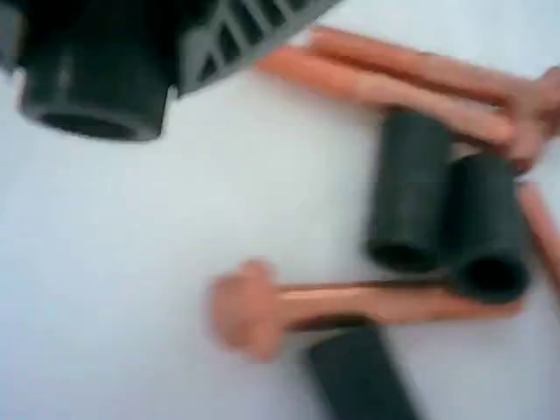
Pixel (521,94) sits 16.6 centimetres from the camera.
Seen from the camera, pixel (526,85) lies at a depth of 16.6 centimetres.
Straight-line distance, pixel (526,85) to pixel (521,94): 0.4 centimetres.
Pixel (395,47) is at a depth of 17.2 centimetres.
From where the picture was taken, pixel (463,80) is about 17.0 centimetres away.
